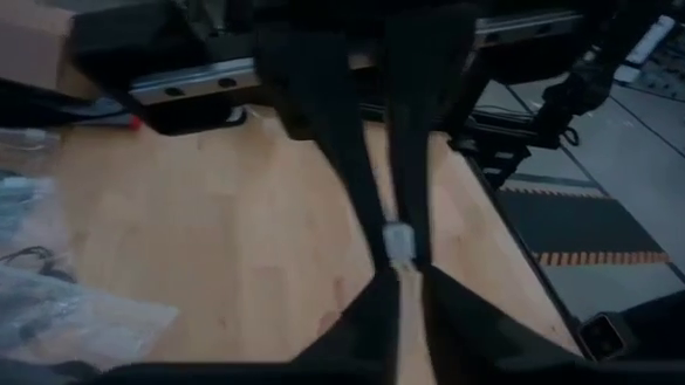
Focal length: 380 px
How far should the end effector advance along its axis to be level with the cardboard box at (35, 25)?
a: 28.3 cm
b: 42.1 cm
a
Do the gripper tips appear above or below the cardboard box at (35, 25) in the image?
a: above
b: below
b
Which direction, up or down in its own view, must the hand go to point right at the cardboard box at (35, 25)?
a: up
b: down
a
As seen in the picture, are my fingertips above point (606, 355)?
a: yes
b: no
a
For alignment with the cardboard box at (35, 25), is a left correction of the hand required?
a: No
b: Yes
b
